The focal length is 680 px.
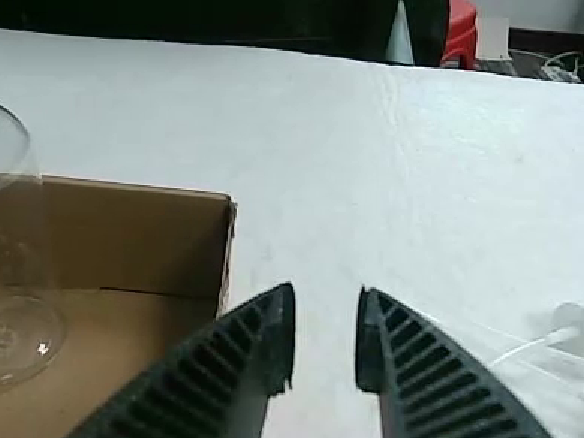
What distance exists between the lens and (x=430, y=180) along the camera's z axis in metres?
0.395

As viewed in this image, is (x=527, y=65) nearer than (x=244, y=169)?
No

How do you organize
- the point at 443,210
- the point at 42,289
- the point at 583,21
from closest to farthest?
the point at 42,289 < the point at 443,210 < the point at 583,21

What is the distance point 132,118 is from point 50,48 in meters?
0.114

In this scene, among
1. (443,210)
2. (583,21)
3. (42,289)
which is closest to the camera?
(42,289)

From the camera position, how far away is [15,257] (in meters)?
0.247

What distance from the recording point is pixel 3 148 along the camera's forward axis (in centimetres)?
22.6

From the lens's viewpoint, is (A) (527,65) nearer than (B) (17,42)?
No

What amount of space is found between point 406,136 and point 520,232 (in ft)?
0.339

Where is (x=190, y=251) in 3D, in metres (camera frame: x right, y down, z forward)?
(-0.043, 0.014, 0.294)

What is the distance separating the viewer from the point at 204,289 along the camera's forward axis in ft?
1.020

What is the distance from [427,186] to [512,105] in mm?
120

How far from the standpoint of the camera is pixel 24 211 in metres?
0.239

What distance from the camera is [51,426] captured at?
26.7cm

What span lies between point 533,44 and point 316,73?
151.8 cm

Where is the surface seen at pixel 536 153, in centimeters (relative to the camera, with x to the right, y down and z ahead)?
(15.3, -4.1, 41.9)

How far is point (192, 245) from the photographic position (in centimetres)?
29.1

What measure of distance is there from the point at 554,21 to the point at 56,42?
159.8 cm

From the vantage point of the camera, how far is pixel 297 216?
0.367 meters

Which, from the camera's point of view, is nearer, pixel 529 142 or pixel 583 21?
pixel 529 142

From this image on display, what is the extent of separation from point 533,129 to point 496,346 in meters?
0.193

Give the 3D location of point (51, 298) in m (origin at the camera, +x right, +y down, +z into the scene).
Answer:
(-0.097, 0.032, 0.281)

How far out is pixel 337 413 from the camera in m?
0.275
